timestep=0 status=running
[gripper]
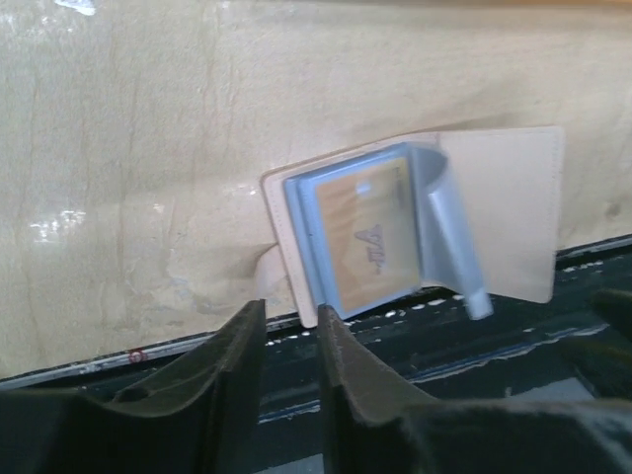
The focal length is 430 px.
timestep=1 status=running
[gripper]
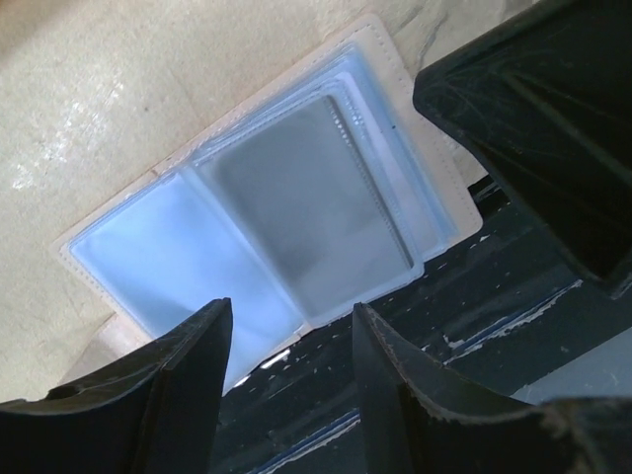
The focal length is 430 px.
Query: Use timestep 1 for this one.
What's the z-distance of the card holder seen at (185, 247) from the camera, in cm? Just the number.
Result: 17.6
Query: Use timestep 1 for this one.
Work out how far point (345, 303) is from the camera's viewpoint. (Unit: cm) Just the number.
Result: 19.6
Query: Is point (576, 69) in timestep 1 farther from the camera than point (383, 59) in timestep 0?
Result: Nope.
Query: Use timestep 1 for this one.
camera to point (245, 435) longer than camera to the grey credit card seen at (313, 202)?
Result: Yep.
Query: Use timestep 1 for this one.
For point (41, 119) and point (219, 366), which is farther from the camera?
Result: point (41, 119)
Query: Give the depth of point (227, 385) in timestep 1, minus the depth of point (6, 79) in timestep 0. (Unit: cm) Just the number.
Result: 4.0
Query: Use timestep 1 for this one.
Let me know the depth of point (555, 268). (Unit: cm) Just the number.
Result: 20.9
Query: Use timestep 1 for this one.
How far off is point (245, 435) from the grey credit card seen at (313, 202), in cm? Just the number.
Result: 14.5
